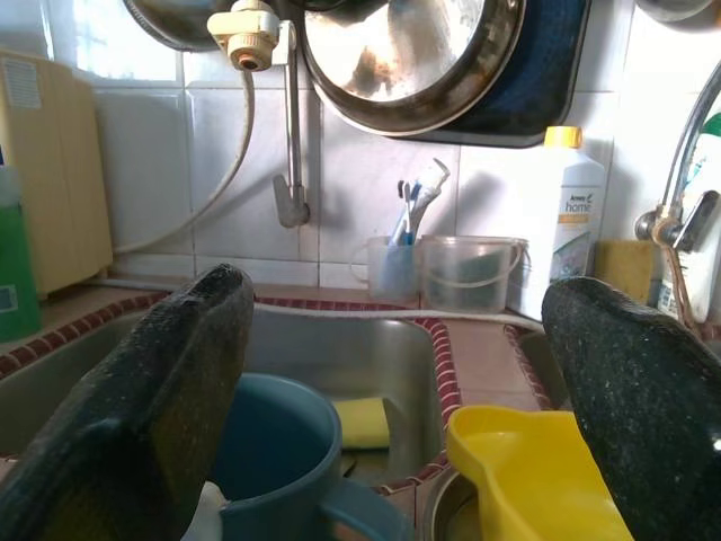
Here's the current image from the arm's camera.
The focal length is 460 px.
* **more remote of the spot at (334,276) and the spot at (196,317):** the spot at (334,276)
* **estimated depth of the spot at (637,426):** 0.068 metres
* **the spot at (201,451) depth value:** 0.070 metres
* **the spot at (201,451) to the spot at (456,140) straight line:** 0.567 metres
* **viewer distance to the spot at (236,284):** 0.091 metres
